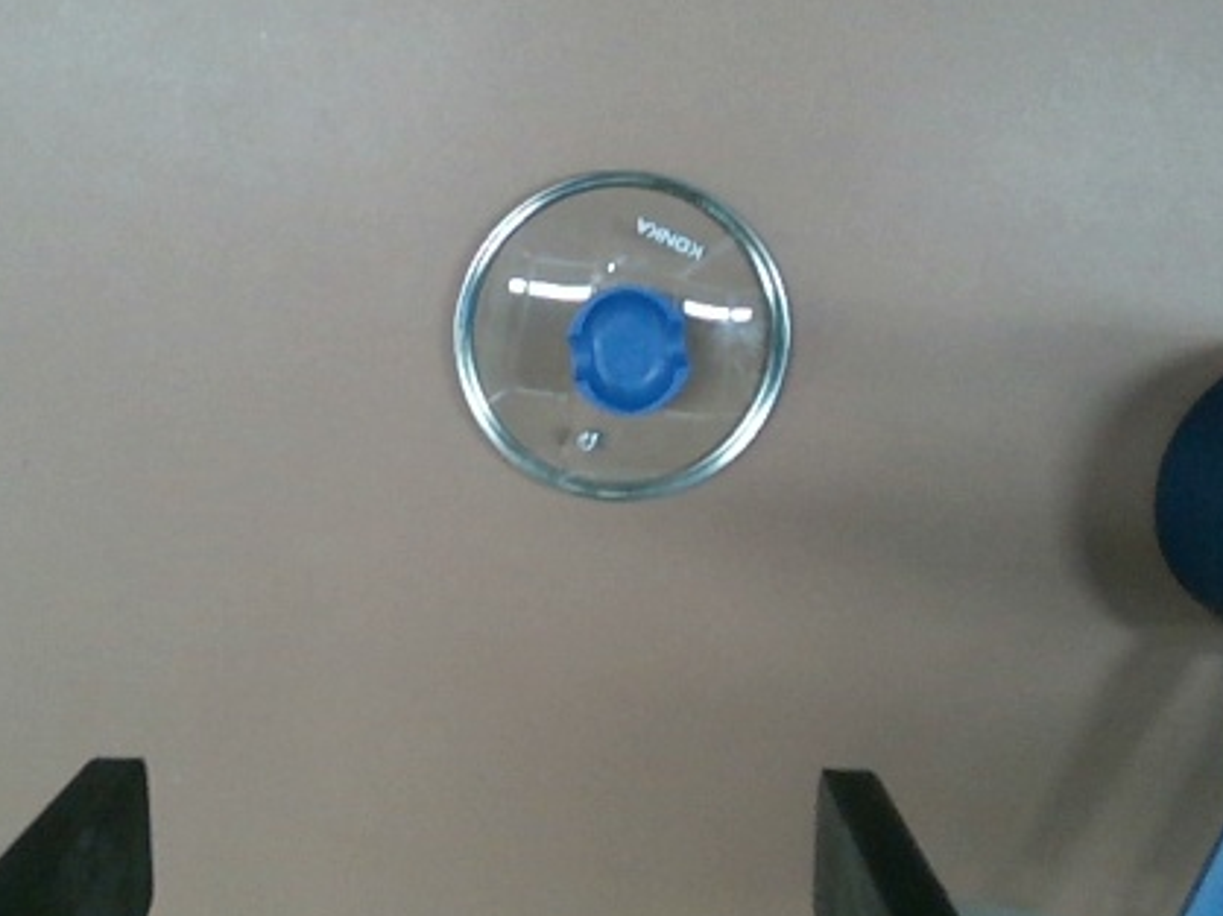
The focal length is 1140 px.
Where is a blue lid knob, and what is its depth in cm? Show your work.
Position in the image: (627, 332)
Endpoints: (621, 286), (636, 414)
Span in the image = √((636 - 621)² + (414 - 286)²) = 129 px
Real span ≈ 6.1 cm
Distance from the camera = focal length × real span / span in the image = 1140 × 6.1 / 129 = 53.9 cm
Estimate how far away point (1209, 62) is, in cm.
57.4
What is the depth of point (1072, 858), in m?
0.66
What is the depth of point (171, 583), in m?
0.62
